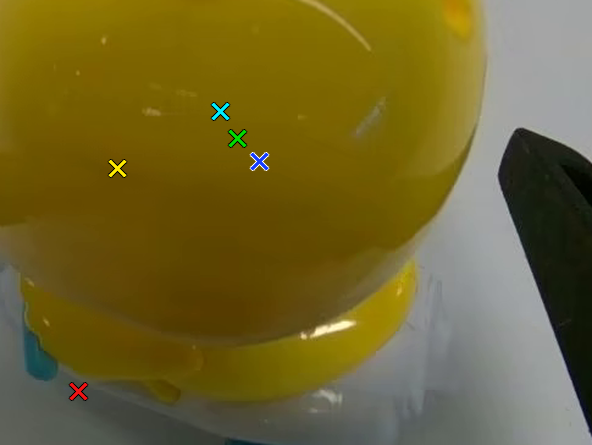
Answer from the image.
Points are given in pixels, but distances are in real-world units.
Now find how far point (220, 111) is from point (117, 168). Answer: Approximately 10 millimeters.
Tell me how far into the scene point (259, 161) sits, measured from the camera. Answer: Somewhere near 65 millimeters.
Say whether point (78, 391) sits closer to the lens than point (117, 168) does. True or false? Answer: False
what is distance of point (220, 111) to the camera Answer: 63 millimeters from the camera.
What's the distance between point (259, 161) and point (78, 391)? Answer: About 111 millimeters.
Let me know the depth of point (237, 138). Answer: Roughly 64 millimeters from the viewpoint.
